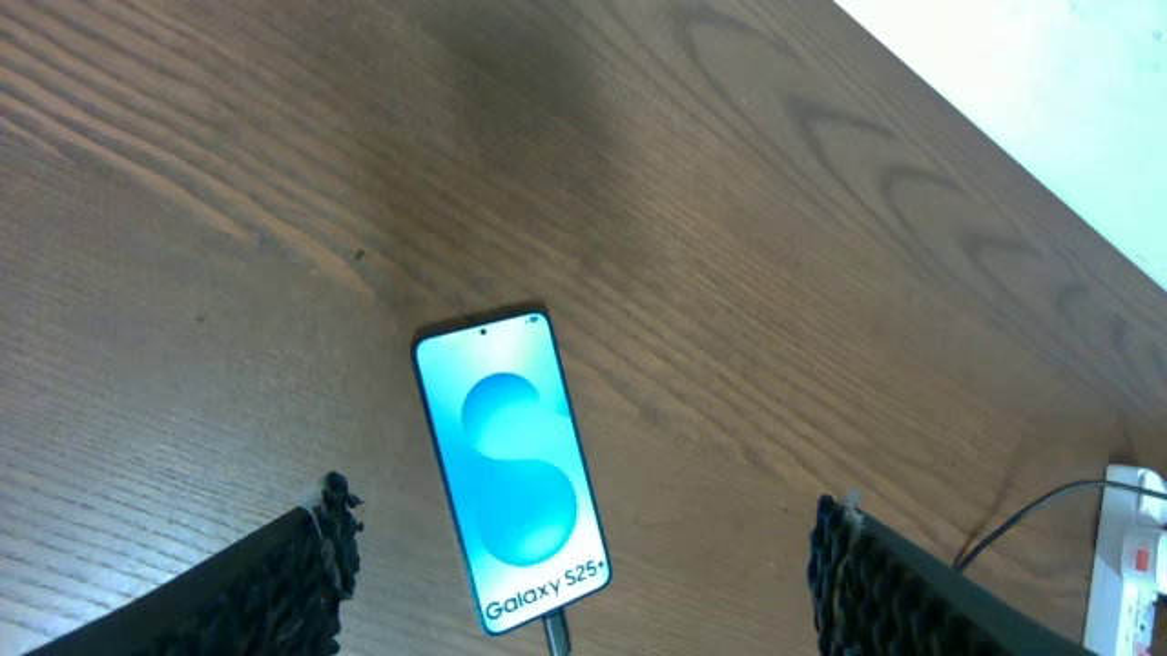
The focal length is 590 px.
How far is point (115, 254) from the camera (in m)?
0.251
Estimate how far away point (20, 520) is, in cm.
23.3
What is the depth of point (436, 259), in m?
0.307
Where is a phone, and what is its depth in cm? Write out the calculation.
Position in the image: (487, 367)
Edge pixels: (445, 485), (581, 451)
Apparent size = √((581 - 445)² + (485 - 451)²) = 140 px
Actual size ≈ 7.3 cm
Distance from the camera = focal length × actual size / apparent size = 590 × 7.3 / 140 = 30.8 cm
